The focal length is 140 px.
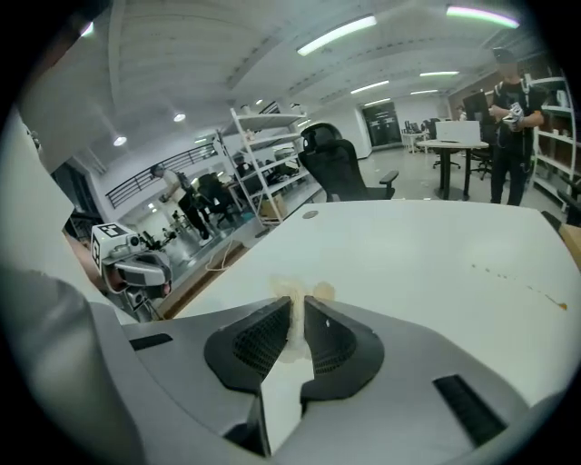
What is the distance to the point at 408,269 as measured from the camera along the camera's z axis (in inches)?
6.64

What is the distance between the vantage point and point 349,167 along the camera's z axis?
0.749 m

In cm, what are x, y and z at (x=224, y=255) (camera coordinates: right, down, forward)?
(-99.7, 33.1, 176.3)

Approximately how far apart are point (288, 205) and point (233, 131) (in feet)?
5.731

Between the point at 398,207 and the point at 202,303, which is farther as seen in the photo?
the point at 398,207

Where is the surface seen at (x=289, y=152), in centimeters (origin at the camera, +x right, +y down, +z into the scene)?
(-15.5, -164.9, 260.3)

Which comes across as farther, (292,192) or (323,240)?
(292,192)

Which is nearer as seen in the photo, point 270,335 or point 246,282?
point 270,335

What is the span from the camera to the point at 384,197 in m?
0.916

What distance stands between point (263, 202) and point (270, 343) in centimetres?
235.2

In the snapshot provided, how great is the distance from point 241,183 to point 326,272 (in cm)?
241.9

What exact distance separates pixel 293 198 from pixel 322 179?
2234mm

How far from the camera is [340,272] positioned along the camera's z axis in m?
0.221

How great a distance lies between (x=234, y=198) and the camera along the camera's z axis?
3.217 metres

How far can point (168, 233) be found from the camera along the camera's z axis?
10.225 feet

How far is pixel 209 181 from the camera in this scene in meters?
2.677

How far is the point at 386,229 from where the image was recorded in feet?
0.850
